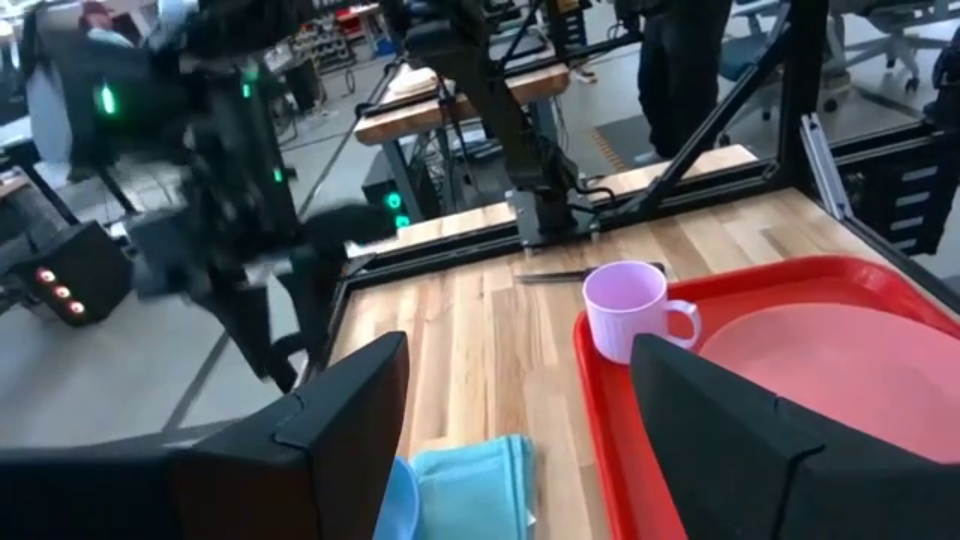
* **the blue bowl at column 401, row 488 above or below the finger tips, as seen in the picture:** Below.
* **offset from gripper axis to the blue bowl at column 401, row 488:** Left by 3.5 inches / down by 11.3 inches.
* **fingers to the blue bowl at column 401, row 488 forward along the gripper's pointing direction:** 10.2 inches.
